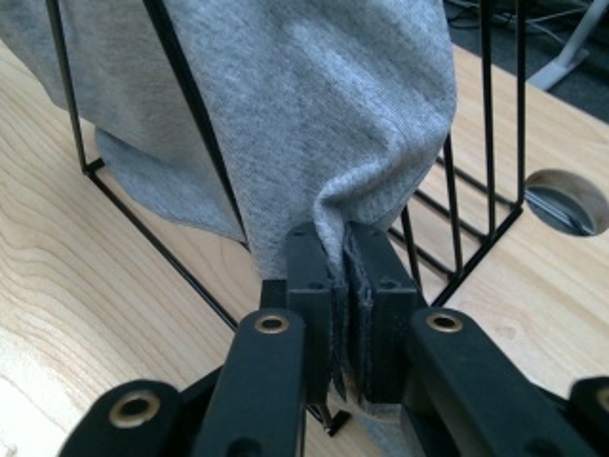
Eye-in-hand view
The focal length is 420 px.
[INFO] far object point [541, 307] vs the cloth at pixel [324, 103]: point [541, 307]
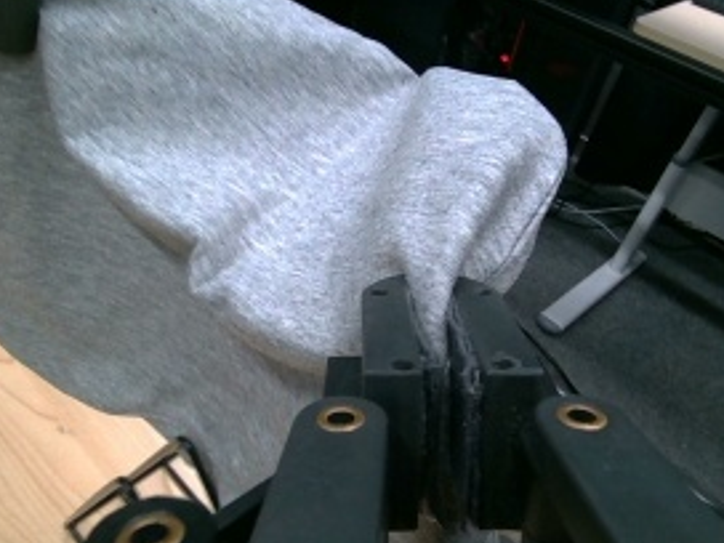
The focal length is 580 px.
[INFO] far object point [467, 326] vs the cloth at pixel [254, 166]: cloth at pixel [254, 166]
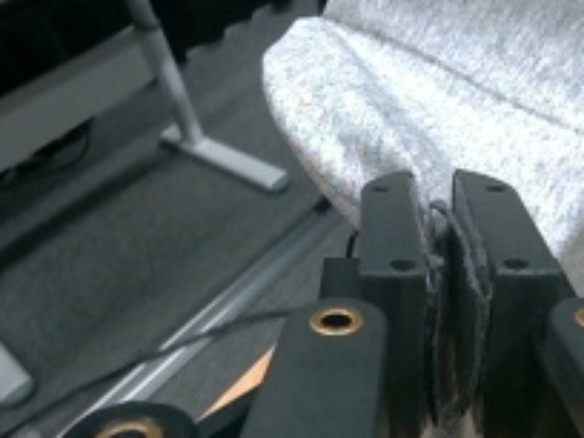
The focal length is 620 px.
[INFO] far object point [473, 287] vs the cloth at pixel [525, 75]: cloth at pixel [525, 75]
